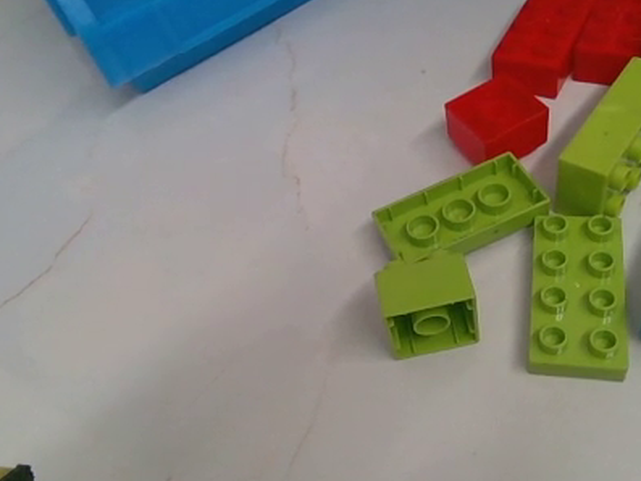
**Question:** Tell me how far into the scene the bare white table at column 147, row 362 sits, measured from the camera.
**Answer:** ~25.8 cm

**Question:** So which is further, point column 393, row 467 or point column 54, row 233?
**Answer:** point column 54, row 233

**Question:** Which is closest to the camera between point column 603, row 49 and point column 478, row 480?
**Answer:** point column 478, row 480

